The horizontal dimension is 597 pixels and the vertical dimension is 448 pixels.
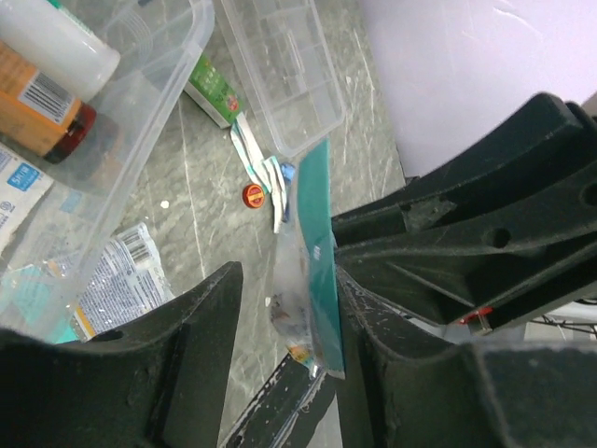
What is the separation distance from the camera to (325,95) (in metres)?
0.51

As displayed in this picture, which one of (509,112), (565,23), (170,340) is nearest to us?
(170,340)

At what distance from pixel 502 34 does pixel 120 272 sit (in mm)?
636

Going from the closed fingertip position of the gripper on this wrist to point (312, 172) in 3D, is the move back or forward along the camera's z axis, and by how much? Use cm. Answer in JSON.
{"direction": "back", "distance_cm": 2.0}

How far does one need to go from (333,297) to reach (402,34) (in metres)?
0.67

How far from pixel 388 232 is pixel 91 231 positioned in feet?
0.43

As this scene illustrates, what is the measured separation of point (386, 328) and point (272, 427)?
37.9cm

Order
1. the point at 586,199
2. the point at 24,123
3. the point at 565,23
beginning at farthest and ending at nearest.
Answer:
1. the point at 565,23
2. the point at 24,123
3. the point at 586,199

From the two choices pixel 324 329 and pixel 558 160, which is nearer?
pixel 324 329

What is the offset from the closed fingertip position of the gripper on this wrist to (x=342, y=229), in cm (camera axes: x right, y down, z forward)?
(2.0, -1.7, 2.1)

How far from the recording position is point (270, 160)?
0.40m

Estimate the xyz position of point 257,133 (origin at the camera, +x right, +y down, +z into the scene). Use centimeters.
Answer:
(-4.4, -10.3, 40.4)

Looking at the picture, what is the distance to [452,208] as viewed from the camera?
0.16 m

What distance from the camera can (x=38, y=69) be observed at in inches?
8.27

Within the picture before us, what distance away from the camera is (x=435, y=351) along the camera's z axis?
65mm

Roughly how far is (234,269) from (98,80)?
0.18 meters

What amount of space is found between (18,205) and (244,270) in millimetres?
209

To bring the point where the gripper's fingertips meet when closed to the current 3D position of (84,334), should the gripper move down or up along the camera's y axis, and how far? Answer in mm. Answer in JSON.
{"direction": "down", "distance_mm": 58}

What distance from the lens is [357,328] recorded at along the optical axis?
82 mm

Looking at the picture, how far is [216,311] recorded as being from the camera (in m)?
0.10

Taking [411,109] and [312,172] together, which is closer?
[312,172]

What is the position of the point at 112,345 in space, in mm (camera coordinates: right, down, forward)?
(-33, 21, 65)

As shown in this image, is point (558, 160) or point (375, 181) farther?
point (375, 181)

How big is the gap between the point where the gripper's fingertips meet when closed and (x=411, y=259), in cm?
5.0

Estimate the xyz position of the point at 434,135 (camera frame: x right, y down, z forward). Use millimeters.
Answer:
(265, -175, 705)

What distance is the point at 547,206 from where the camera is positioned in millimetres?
131

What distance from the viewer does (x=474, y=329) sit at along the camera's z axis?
18.0 centimetres
